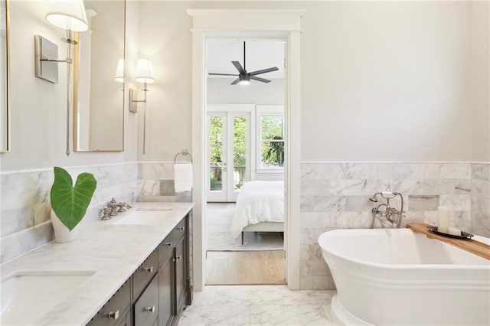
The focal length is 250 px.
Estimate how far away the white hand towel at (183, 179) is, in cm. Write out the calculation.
Opposite edges: (181, 163), (182, 192)
Physical span ≈ 25.4 cm
Span in pixels = √((182 - 181)² + (192 - 163)²) = 29 px
Depth = focal length × physical span / span in pixels = 250 × 25.4 / 29 = 219.0 cm
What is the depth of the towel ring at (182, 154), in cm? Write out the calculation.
Opposite edges: (173, 159), (192, 159)
Physical span ≈ 18.0 cm
Span in pixels = 192 - 173 = 19 px
Depth = focal length × physical span / span in pixels = 250 × 18.0 / 19 = 236.8 cm
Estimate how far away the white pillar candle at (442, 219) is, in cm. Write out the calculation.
Opposite edges: (444, 206), (443, 233)
Physical span ≈ 23.0 cm
Span in pixels = √((444 - 443)² + (233 - 206)²) = 27 px
Depth = focal length × physical span / span in pixels = 250 × 23.0 / 27 = 213.0 cm
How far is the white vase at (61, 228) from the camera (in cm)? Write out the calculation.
Opposite edges: (54, 212), (55, 241)
Physical span ≈ 14.3 cm
Span in pixels = √((55 - 54)² + (241 - 212)²) = 29 px
Depth = focal length × physical span / span in pixels = 250 × 14.3 / 29 = 123.3 cm
